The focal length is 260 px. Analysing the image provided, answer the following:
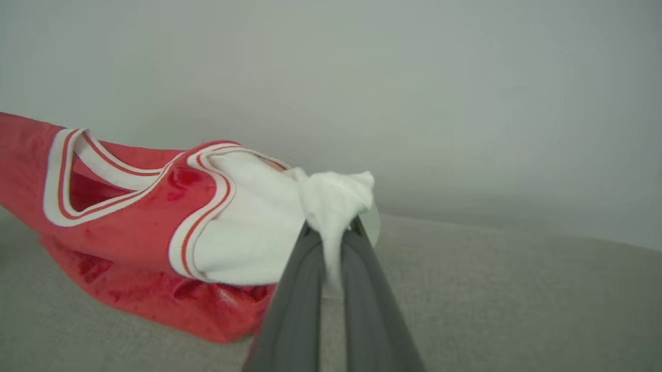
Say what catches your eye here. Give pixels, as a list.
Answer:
- garment (129, 221)

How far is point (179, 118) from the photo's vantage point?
1.298ft

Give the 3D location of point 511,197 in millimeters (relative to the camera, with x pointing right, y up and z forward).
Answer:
(294, -25, 401)

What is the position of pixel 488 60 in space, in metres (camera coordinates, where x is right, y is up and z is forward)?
(0.173, 0.133, 0.269)

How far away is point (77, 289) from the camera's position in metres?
0.214

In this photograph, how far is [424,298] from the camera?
199mm

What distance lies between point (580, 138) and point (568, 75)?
0.098m

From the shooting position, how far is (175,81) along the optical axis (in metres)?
0.350

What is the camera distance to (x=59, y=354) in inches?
6.89

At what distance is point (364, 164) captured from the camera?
1.322ft

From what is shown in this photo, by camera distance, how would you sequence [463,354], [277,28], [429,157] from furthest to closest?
[429,157]
[277,28]
[463,354]

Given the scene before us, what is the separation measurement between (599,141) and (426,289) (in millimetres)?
322

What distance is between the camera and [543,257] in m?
0.227

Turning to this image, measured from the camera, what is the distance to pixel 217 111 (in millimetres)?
375

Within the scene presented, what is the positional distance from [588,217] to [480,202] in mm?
187

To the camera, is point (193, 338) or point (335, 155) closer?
point (193, 338)

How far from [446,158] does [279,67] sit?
0.866 ft
